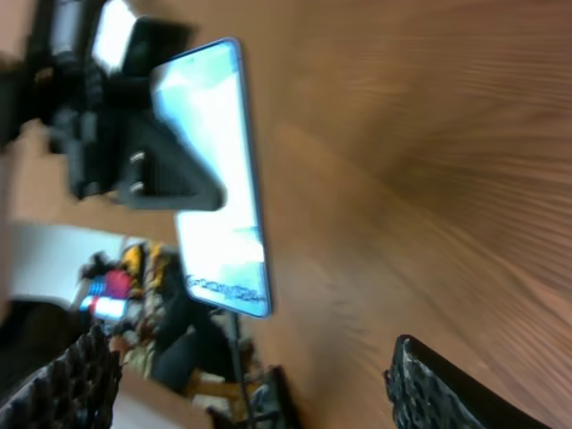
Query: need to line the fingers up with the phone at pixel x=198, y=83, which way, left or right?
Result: left
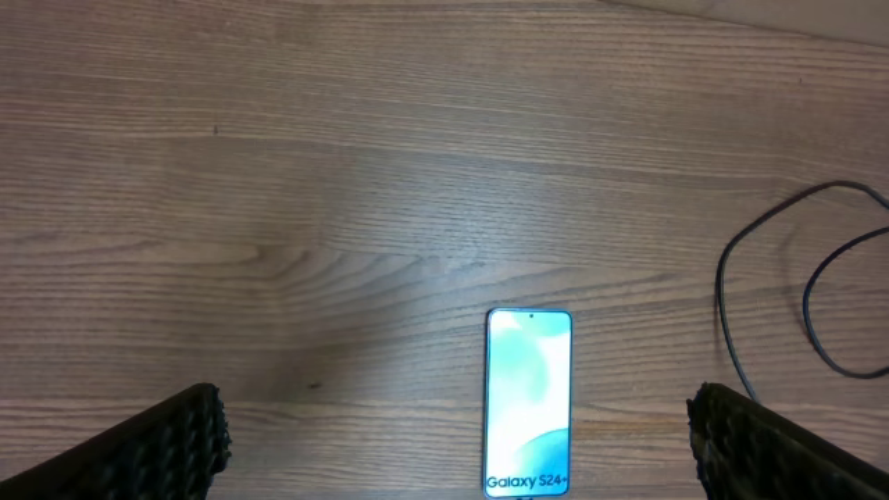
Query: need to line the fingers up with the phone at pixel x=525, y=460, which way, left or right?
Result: right
